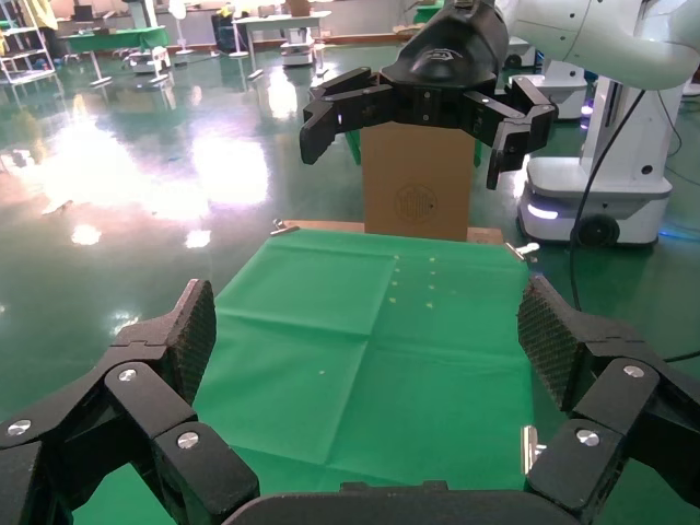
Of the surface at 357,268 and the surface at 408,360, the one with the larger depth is the surface at 357,268.
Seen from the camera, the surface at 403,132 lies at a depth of 167cm.
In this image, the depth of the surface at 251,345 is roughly 82cm.
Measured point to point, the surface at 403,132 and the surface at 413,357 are 106cm apart.
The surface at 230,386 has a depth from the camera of 74cm.
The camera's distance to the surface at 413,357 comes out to 81cm.
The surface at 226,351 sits 80cm from the camera.
